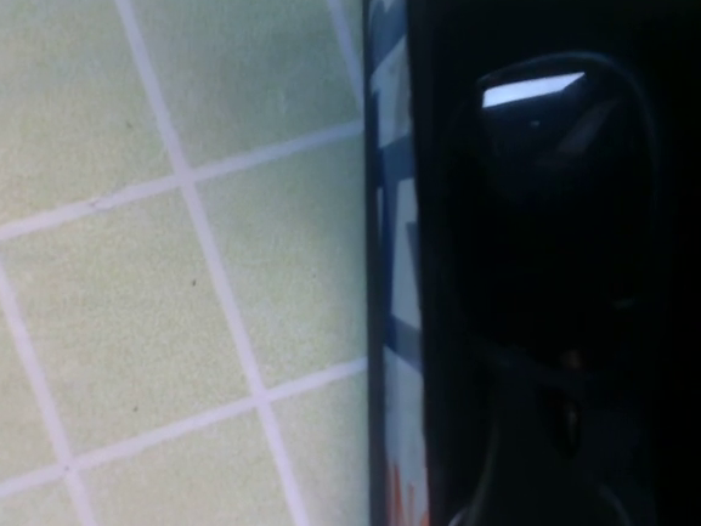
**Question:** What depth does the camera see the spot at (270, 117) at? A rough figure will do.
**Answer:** 6 inches

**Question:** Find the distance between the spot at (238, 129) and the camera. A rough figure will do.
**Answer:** 6 inches

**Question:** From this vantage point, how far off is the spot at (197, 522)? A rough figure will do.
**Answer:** 6 inches

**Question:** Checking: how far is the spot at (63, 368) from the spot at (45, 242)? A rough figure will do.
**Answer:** 1 inch

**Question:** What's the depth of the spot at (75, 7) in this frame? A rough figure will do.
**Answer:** 6 inches

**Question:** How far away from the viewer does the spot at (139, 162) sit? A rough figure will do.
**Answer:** 6 inches

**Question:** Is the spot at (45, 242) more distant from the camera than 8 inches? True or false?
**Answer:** false

